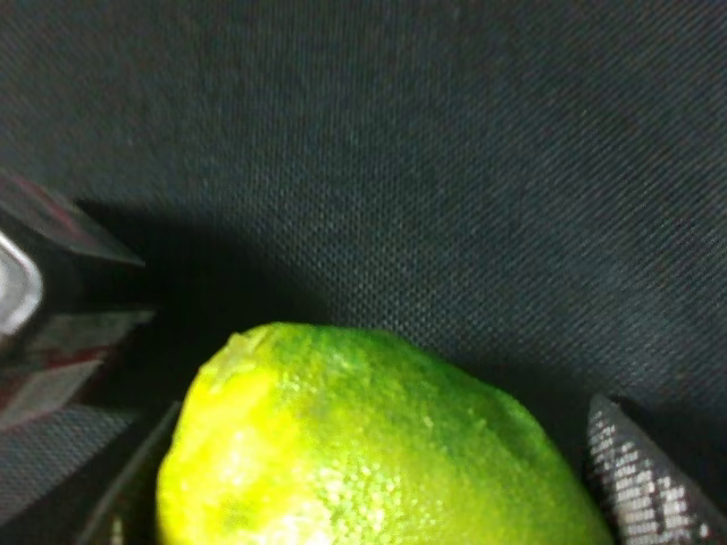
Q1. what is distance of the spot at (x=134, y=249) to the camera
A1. 17.7cm

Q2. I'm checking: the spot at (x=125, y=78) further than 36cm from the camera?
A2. no

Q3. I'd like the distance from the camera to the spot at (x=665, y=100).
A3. 18.7cm

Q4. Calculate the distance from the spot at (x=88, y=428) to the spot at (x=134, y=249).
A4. 4.6cm

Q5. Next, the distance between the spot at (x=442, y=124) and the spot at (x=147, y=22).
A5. 8.1cm

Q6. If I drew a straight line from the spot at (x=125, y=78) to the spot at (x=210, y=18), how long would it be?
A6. 2.7cm

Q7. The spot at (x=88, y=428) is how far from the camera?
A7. 17.5cm

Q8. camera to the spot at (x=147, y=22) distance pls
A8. 18.2cm

